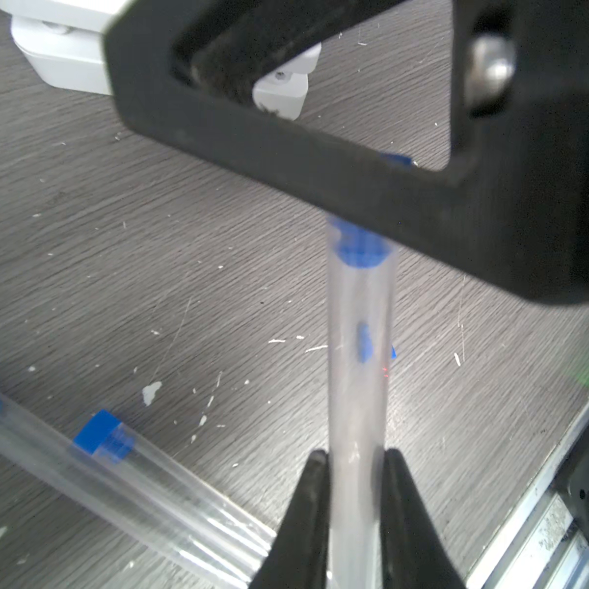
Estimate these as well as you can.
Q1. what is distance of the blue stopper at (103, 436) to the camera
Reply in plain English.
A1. The estimated depth of the blue stopper at (103, 436) from the camera is 14.6 cm.

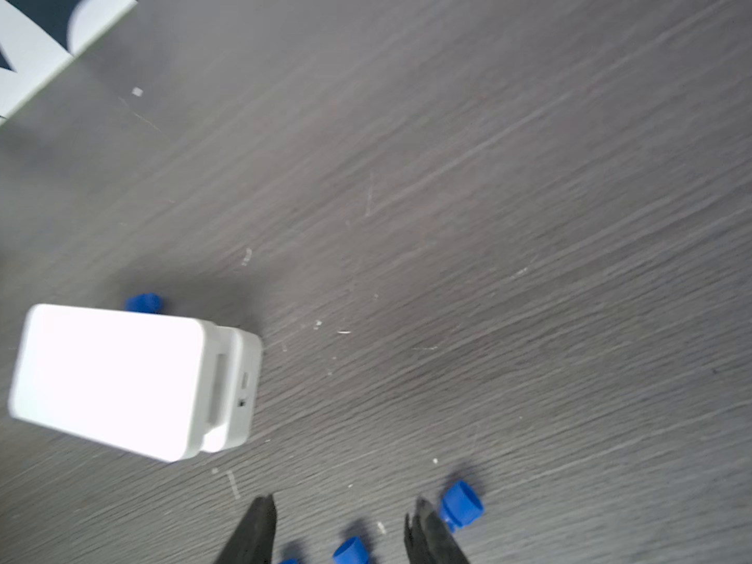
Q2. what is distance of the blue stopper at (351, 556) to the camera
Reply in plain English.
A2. The estimated depth of the blue stopper at (351, 556) from the camera is 17.3 cm.

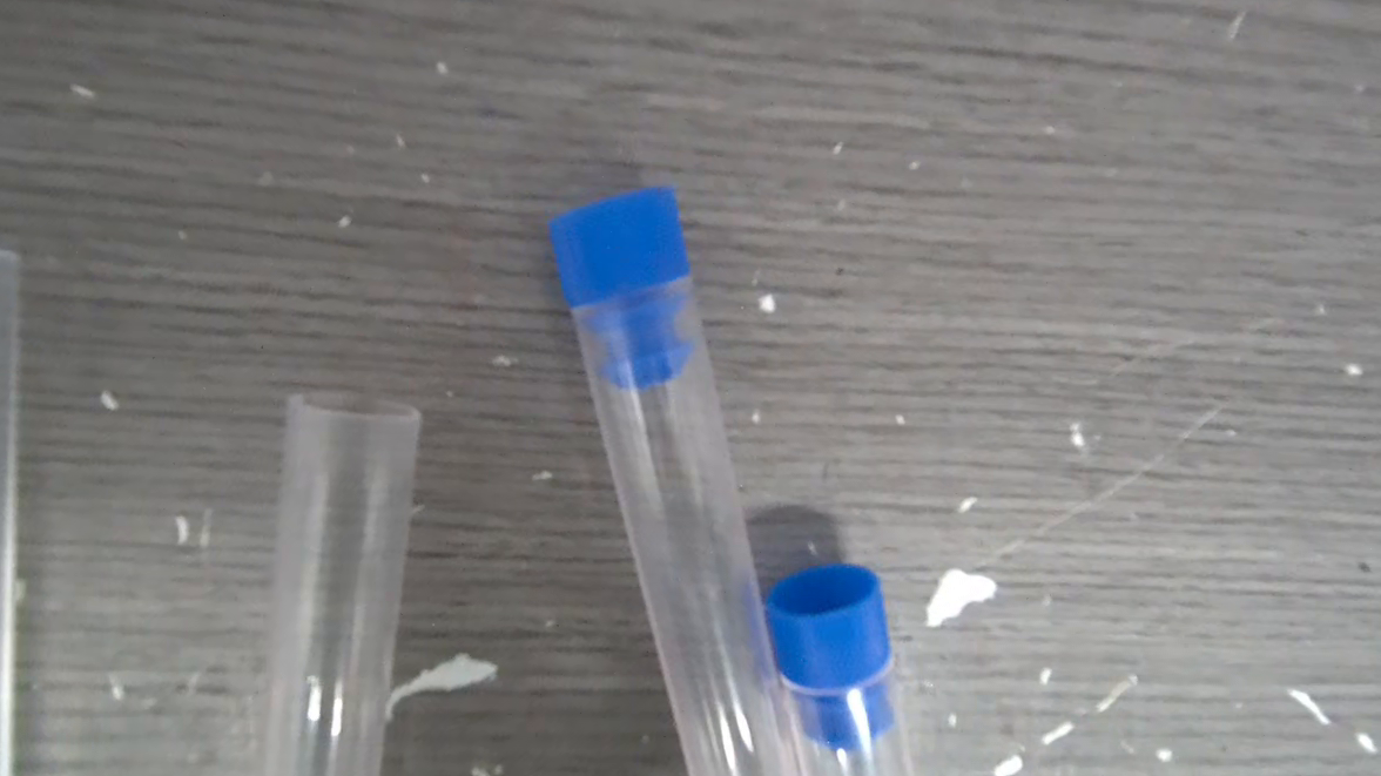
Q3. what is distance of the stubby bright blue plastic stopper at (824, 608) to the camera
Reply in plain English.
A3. The estimated depth of the stubby bright blue plastic stopper at (824, 608) from the camera is 10.1 cm.

